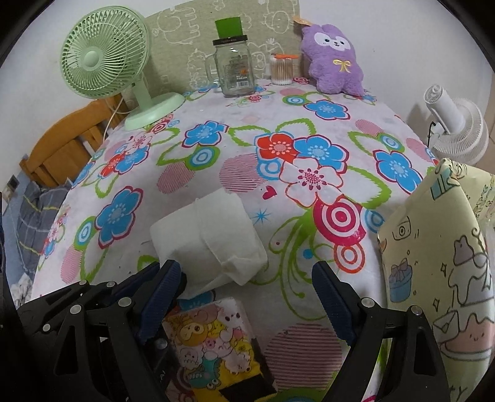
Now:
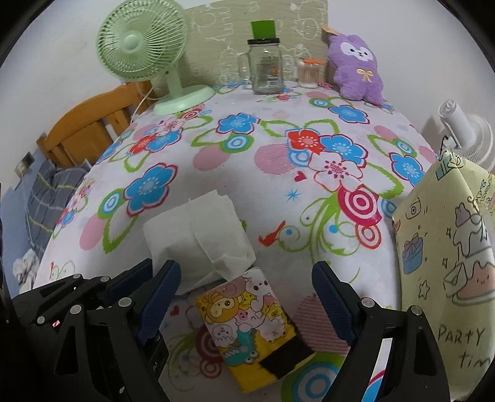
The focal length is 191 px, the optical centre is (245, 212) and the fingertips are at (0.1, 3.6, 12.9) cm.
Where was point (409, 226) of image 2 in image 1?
[397, 249]
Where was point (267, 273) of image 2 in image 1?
[240, 305]
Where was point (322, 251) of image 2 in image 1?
[295, 282]
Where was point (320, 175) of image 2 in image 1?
[293, 188]
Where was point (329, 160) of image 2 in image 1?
[304, 168]
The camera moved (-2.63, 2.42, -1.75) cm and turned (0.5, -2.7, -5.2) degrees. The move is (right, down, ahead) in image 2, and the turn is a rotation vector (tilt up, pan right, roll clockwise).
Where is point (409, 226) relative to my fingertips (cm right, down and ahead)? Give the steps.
In image 1: (397, 249)
Lens distortion: too large to triangulate
Estimated depth ~ 11.2 cm
Right of the camera ~ 13.3 cm
Down from the camera ~ 1.2 cm
From the fingertips = (right, down, depth) - fingertips = (13.3, 1.2, 11.2) - (0.1, 3.6, 12.9) = (13.2, -2.4, -1.7) cm
Would the fingertips close on that exact spot? no
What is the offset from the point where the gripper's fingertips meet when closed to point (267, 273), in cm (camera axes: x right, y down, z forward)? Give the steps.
In image 1: (240, 305)
Lens distortion: too large to triangulate
Estimated depth ~ 14.6 cm
Right of the camera ~ 1.7 cm
Down from the camera ~ 4.9 cm
From the fingertips = (right, down, depth) - fingertips = (1.7, 4.9, 14.6) - (0.1, 3.6, 12.9) = (1.6, 1.3, 1.7) cm
Would the fingertips close on that exact spot? maybe
